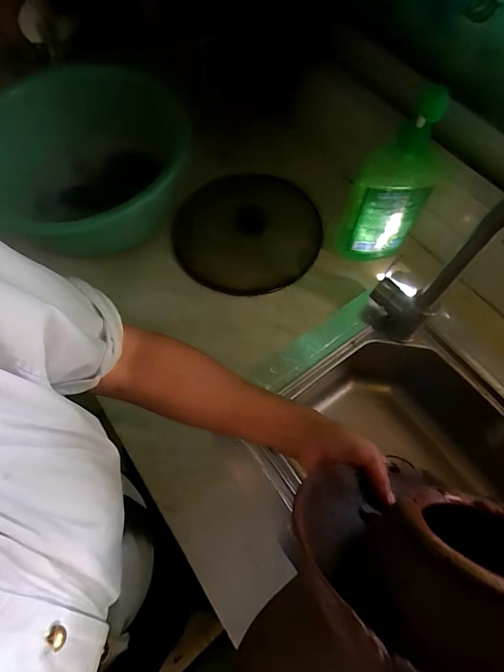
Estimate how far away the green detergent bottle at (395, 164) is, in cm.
50.7
